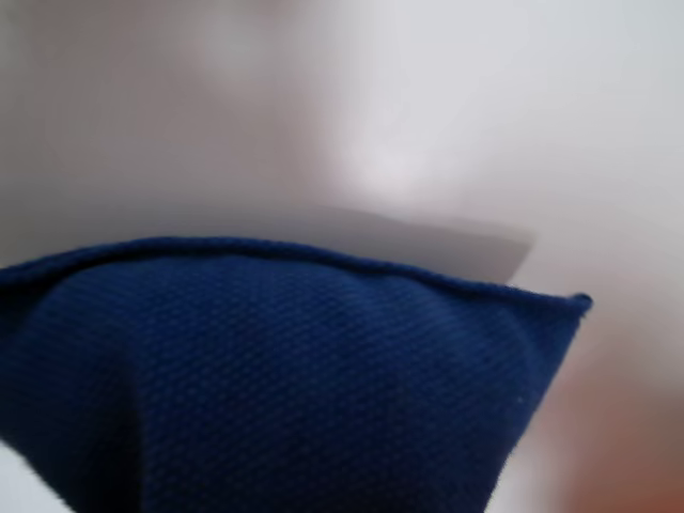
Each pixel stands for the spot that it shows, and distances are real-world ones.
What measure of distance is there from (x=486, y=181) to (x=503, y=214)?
12mm

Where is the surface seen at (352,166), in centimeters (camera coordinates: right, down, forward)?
(0.3, -2.2, 8.4)

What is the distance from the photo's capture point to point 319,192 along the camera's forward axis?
3.38 inches

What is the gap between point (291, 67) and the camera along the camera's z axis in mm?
73

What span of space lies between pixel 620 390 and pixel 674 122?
0.262 feet

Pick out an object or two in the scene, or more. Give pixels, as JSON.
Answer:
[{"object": "blue bag", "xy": [279, 386]}]

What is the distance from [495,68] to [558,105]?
0.063ft

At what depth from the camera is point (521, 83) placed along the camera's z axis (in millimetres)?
82

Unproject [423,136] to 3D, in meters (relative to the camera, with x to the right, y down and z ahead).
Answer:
(0.019, -0.028, 0.084)

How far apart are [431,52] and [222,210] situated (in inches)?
2.16

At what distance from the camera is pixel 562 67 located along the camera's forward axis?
0.269 ft

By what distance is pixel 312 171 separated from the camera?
8.3cm

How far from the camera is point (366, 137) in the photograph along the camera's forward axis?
8.1cm

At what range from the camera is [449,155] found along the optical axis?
8.7cm

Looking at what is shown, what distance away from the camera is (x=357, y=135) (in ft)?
0.266
